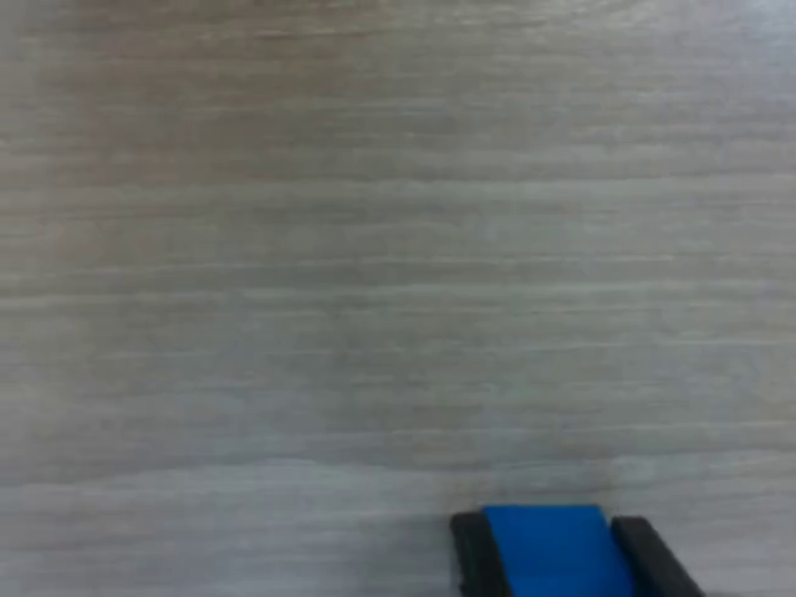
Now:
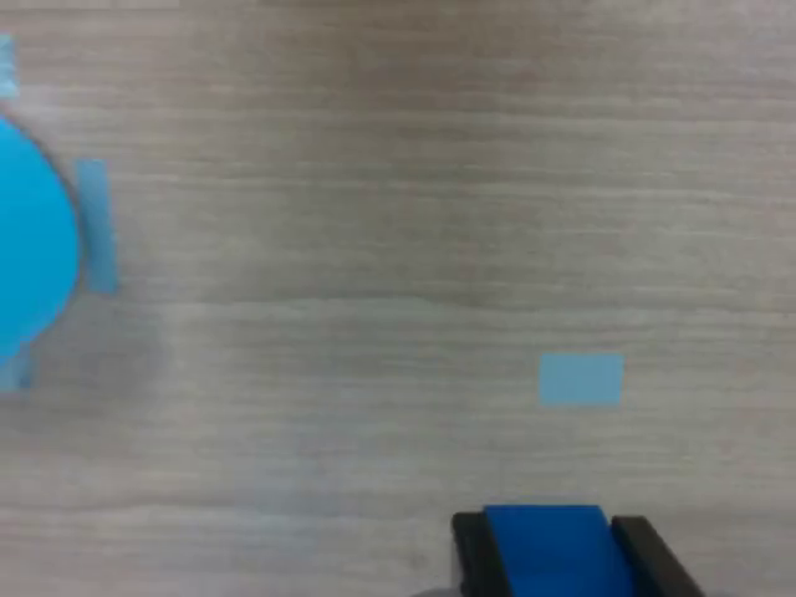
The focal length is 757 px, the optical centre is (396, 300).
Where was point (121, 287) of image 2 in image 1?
out of view
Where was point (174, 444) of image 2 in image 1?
out of view
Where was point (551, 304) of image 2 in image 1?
[509, 454]
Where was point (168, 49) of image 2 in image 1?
out of view
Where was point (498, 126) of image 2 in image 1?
[406, 198]
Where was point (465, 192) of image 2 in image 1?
[367, 298]
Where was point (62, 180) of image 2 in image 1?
out of view
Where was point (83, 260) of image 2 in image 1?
out of view
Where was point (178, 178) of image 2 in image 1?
out of view
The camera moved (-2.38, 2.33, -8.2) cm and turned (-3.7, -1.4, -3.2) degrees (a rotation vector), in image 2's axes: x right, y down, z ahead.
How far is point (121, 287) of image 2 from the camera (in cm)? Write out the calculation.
In image 1: out of view, so can't triangulate
Depth by eye ≈ 25.2 cm
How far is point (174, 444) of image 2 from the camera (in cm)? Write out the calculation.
In image 1: out of view, so can't triangulate
Depth by eye ≈ 27.2 cm
